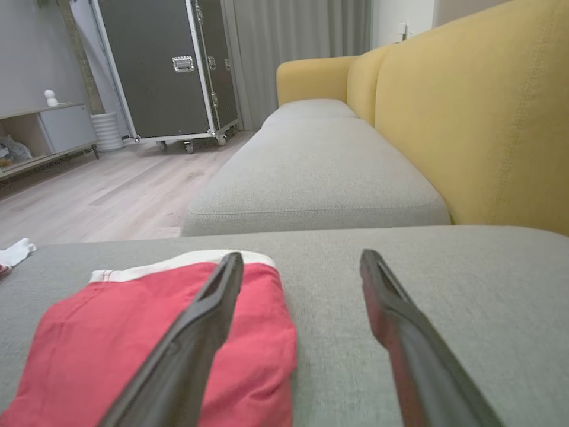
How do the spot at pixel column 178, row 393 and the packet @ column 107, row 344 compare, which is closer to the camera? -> That's the spot at pixel column 178, row 393.
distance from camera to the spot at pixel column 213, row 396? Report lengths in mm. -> Around 152 mm.
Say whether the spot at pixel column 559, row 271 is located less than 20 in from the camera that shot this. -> Yes
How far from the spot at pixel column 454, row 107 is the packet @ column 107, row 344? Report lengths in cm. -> Looks like 69.0 cm.
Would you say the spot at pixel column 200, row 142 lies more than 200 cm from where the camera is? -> Yes
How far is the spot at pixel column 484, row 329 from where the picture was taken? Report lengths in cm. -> The spot at pixel column 484, row 329 sits about 21.4 cm away.
